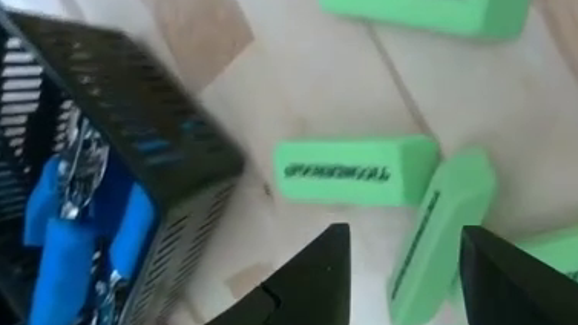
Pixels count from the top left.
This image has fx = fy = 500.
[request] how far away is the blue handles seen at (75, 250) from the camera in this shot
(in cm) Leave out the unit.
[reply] 21.7
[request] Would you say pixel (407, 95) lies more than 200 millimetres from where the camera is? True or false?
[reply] false
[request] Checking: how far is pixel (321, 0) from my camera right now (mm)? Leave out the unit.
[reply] 147
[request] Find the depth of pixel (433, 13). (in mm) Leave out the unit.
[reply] 126
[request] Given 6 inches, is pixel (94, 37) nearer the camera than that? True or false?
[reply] false
